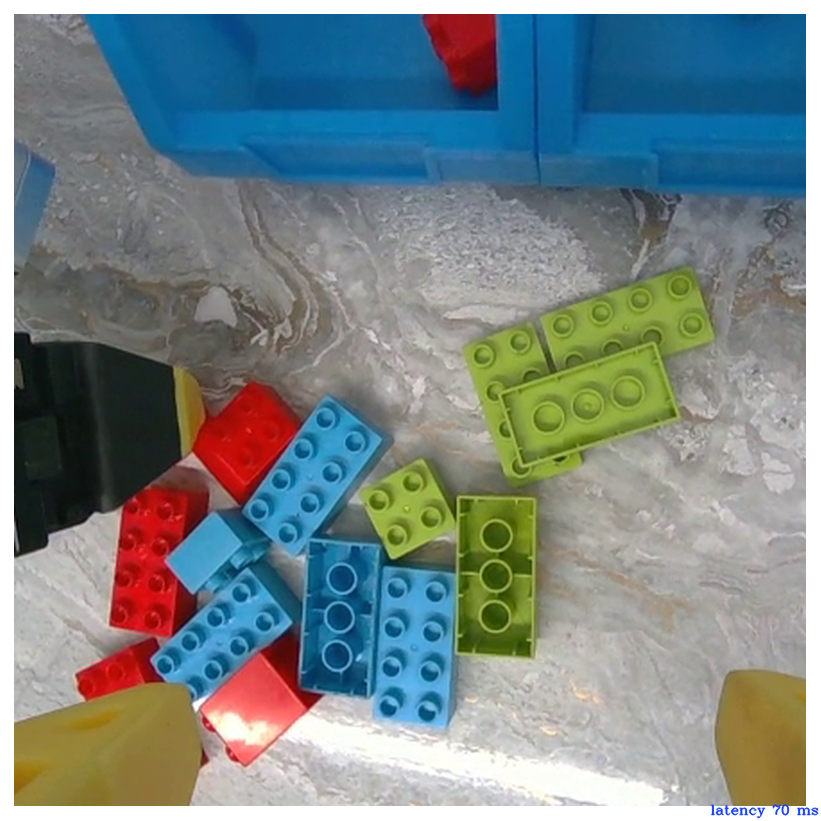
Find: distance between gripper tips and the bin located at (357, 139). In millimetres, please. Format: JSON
{"result_mm": 225}
